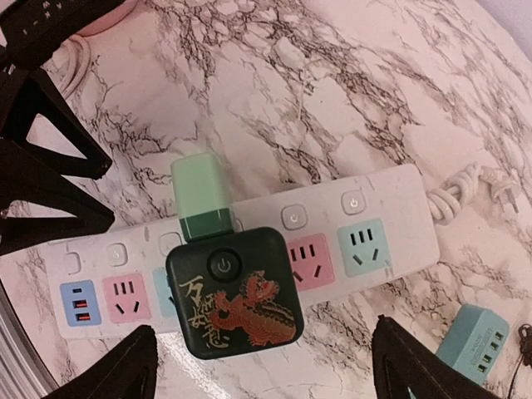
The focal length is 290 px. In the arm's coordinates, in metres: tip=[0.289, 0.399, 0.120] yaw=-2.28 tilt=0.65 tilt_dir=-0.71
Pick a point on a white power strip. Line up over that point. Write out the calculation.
White power strip: pixel (359, 233)
Going straight down, the gripper lands at: (261, 325)
Offset right in the image ≈ 0.066 m
Offset up in the image ≈ 0.044 m
Image right, in the arm's axes = (cos(yaw), sin(yaw)) = (cos(-2.28), sin(-2.28)) = (-0.651, -0.759)
Image up, in the arm's axes = (-sin(yaw), cos(yaw)) = (0.759, -0.651)
Move = offset right · image right + offset up · image up = 0.066 · (-0.651, -0.759) + 0.044 · (0.759, -0.651) = (-0.010, -0.079) m
Target = tip + move = (0.289, 0.399) + (-0.010, -0.079) = (0.279, 0.320) m
Length of the move = √((-0.010)² + (-0.079)²) = 0.080 m
Lined up before the move (within 0.02 m)? 0.080 ≥ 0.02, so no
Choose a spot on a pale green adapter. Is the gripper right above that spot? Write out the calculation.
Pale green adapter: pixel (198, 178)
Going straight down, the gripper lands at: (261, 325)
Offset right in the image ≈ -0.032 m
Offset up in the image ≈ 0.071 m
Image right, in the arm's axes = (cos(yaw), sin(yaw)) = (cos(-2.28), sin(-2.28)) = (-0.651, -0.759)
Image up, in the arm's axes = (-sin(yaw), cos(yaw)) = (0.759, -0.651)
Move = offset right · image right + offset up · image up = -0.032 · (-0.651, -0.759) + 0.071 · (0.759, -0.651) = (0.075, -0.022) m
Target = tip + move = (0.289, 0.399) + (0.075, -0.022) = (0.364, 0.377) m
Length of the move = √(0.075² + (-0.022)²) = 0.078 m
Lined up (within 0.02 m)? 0.078 ≥ 0.02, so no
